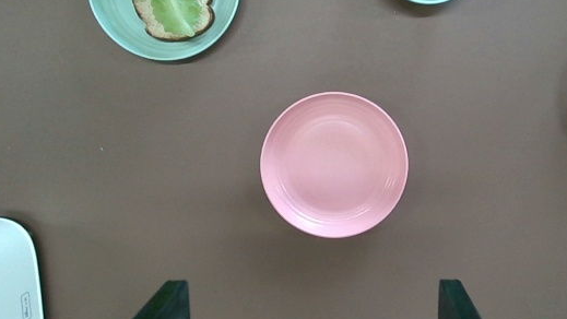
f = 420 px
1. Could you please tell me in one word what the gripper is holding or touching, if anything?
Nothing
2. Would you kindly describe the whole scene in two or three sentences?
A pink plate sits empty on a plain brownish-grey surface, seen from above. At the top left, a light green plate holds a slice of bread with a green leaf on it, and the edge of another light green item shows at the top right. Part of a white object with rounded corners is at the left edge, and two dark gripper tips are visible at the bottom.
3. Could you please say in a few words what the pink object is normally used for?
Serving or holding food
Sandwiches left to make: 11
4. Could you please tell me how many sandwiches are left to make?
11 sandwiches
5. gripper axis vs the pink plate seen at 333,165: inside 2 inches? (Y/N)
Y
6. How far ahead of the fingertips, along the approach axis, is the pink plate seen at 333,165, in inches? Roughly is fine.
17 inches
